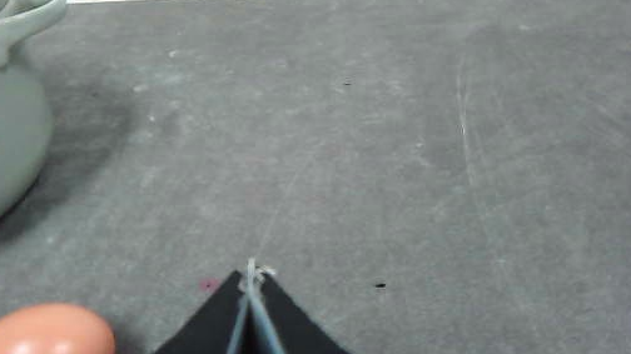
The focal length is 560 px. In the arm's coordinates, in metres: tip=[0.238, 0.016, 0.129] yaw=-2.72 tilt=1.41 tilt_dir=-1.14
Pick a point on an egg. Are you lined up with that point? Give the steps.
Egg: pixel (43, 344)
Going straight down, the gripper lands: below the image
Gap right in the image ≈ -0.090 m
Gap up in the image ≈ 0.070 m
Image right, in the arm's axes = (cos(yaw), sin(yaw)) = (cos(-2.72), sin(-2.72)) = (-0.912, -0.409)
Image up, in the arm's axes = (-sin(yaw), cos(yaw)) = (0.409, -0.912)
Move = gap right × image right + gap up × image up = -0.090 × (-0.912, -0.409) + 0.070 × (0.409, -0.912) = (0.111, -0.027) m
Goal = tip + move = (0.238, 0.016) + (0.111, -0.027) = (0.349, -0.011) m
Distance to move = √(0.111² + (-0.027)²) = 0.114 m
Lined up (within 0.02 m)? 0.114 ≥ 0.02, so no
